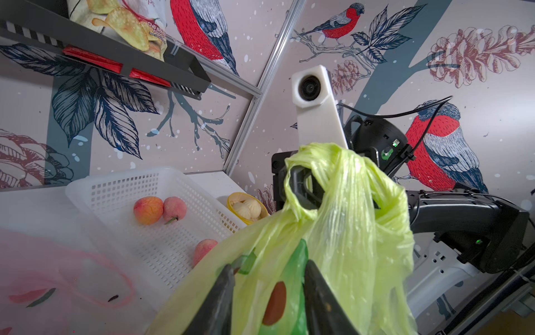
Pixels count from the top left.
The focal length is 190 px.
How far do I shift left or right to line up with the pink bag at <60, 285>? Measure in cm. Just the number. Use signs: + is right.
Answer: -34.5
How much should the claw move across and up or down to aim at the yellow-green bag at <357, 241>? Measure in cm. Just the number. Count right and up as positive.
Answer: (4.8, 0.9)
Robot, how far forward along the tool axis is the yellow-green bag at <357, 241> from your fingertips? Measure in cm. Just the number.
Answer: 0.9
